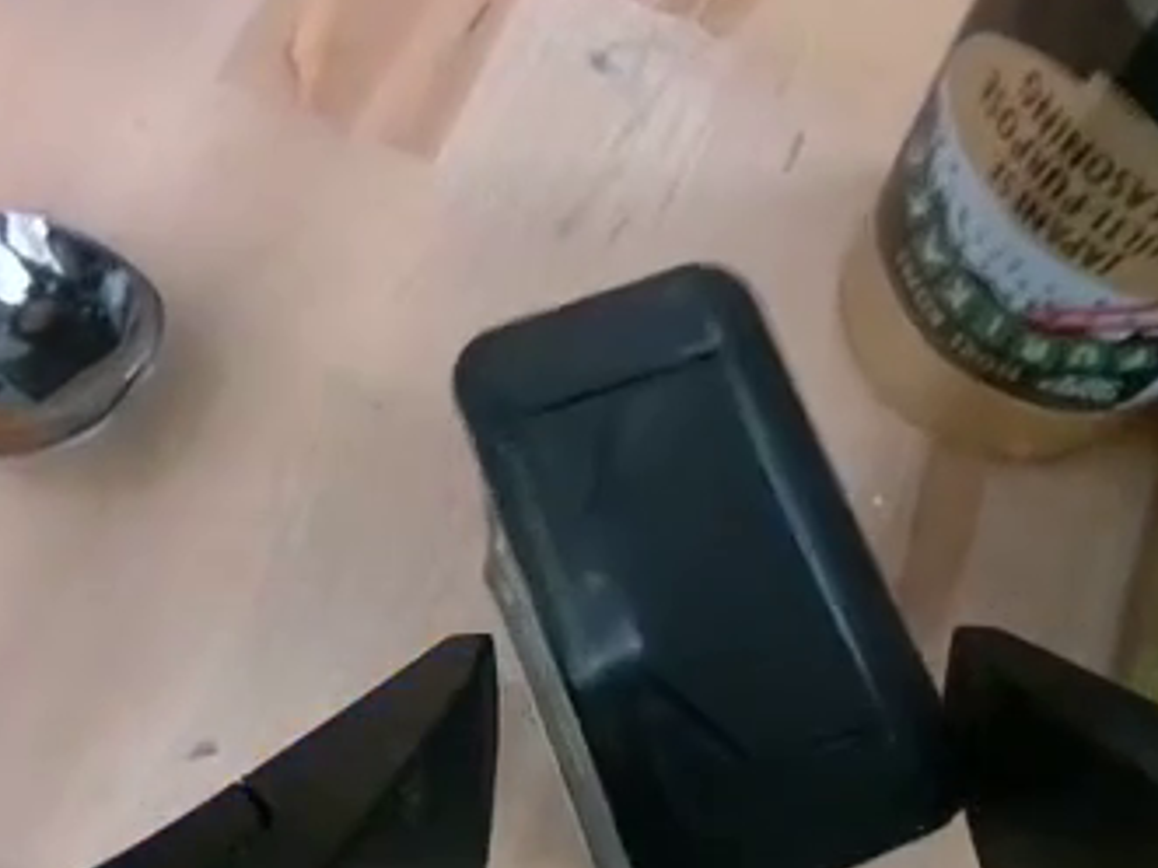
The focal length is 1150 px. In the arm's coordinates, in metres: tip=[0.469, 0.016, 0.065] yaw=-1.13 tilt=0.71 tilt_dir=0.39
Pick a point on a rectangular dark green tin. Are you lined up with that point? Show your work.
Rectangular dark green tin: at (697, 593)
Where the gripper would land if lowered straight down: (751, 697)
Offset right in the image ~ -0.006 m
Offset up in the image ~ 0.007 m
Image right, in the arm's axes = (cos(yaw), sin(yaw)) = (cos(-1.13), sin(-1.13)) = (0.427, -0.904)
Image up, in the arm's axes = (-sin(yaw), cos(yaw)) = (0.904, 0.427)
Move = offset right * image right + offset up * image up = -0.006 * (0.427, -0.904) + 0.007 * (0.904, 0.427) = (0.004, 0.008) m
New position = tip + move = (0.469, 0.016) + (0.004, 0.008) = (0.473, 0.024) m
Distance to move = sqrt(0.004**2 + 0.008**2) = 0.009 m
Lined up (within 0.02 m)? 0.009 < 0.02, so yes
